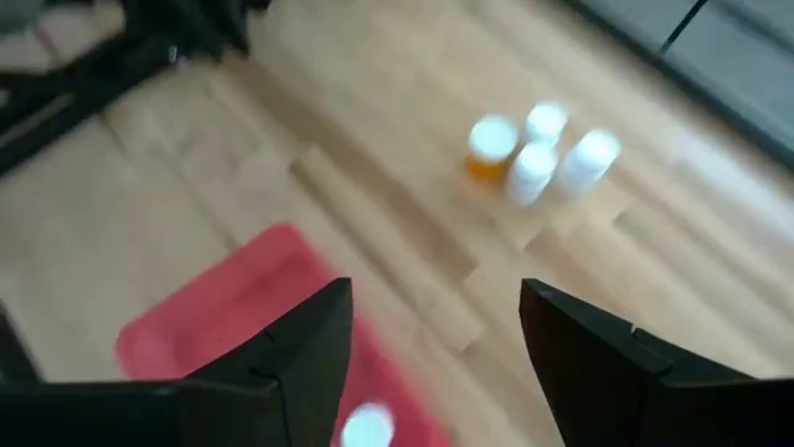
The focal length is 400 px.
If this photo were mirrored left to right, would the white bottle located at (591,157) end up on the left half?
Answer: yes
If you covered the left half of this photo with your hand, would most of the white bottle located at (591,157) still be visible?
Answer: yes
